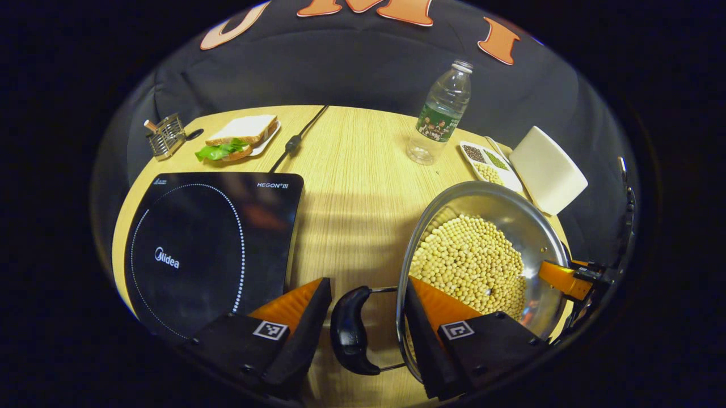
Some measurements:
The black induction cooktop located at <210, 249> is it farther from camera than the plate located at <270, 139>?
no
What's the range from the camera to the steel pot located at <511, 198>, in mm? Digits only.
173
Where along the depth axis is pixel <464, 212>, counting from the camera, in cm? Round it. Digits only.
20
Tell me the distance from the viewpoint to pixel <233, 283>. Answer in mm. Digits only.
101
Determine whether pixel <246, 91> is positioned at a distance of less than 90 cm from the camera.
yes
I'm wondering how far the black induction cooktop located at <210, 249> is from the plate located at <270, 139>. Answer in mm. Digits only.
240
